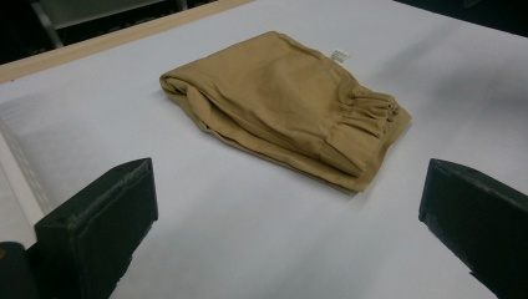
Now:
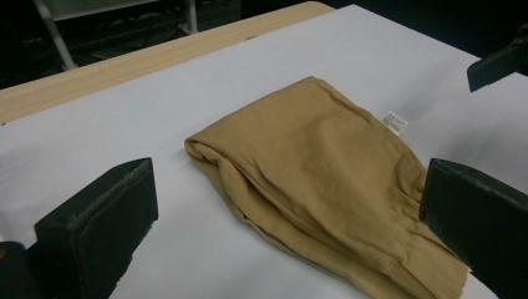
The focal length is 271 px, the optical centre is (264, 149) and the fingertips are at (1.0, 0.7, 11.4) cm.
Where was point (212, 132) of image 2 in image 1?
[182, 69]
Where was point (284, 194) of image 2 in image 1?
[236, 105]
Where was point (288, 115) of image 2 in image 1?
[249, 59]
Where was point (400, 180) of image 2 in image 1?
[338, 94]
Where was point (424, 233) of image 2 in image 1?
[349, 122]
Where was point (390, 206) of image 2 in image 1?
[328, 112]
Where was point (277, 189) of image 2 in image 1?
[231, 103]
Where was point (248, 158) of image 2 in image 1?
[209, 82]
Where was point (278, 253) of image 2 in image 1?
[234, 151]
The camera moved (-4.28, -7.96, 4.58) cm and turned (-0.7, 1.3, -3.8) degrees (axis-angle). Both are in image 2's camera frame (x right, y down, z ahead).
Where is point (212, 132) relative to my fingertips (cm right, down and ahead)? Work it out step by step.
Match in image 1: (182, 69)
Lens distortion: small
Without the rotation = (182, 69) rotated by (0.7, -1.3, 3.8) degrees = (181, 59)
Disparity in y = 59 − 132 = -73 px
Pixels from centre = 59 − 149 = -90 px
Depth = (focal length × move down − pixels from centre × move ahead) ÷ disparity = (271 × (-7.96) − (-90) × 4.58) ÷ (-73) = (-2157.16 − (-412.2)) ÷ (-73) = -1744.96 ÷ (-73) = 23.9 cm
Right of the camera = (x − centre x) × depth ÷ focal length = (212 − 264) × 23.9 ÷ 271 = -4.6 cm
Down from the camera = (y − centre y) × depth ÷ focal length = (132 − 149) × 23.9 ÷ 271 = -1.5 cm
From the fingertips = (right, down, depth) − fingertips = (-4.6, -1.5, 23.9) − (1.0, 0.7, 11.4) = (-5.6, -2.2, 12.5) cm
Between the fingers? no
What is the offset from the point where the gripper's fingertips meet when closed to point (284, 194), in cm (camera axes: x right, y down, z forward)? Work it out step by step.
Match in image 1: (236, 105)
Lens distortion: small
Without the rotation = (236, 105) rotated by (0.7, -1.3, 3.8) degrees = (233, 100)
Disparity in y = 100 − 194 = -94 px
Pixels from centre = 100 − 149 = -49 px
Depth = (focal length × move down − pixels from centre × move ahead) ÷ disparity = (271 × (-7.96) − (-49) × 4.58) ÷ (-94) = (-2157.16 − (-224.42)) ÷ (-94) = -1932.74 ÷ (-94) = 20.6 cm
Right of the camera = (x − centre x) × depth ÷ focal length = (284 − 264) × 20.6 ÷ 271 = 1.5 cm
Down from the camera = (y − centre y) × depth ÷ focal length = (194 − 149) × 20.6 ÷ 271 = 3.4 cm
From the fingertips = (right, down, depth) − fingertips = (1.5, 3.4, 20.6) − (1.0, 0.7, 11.4) = (0.5, 2.7, 9.2) cm
Between the fingers? no
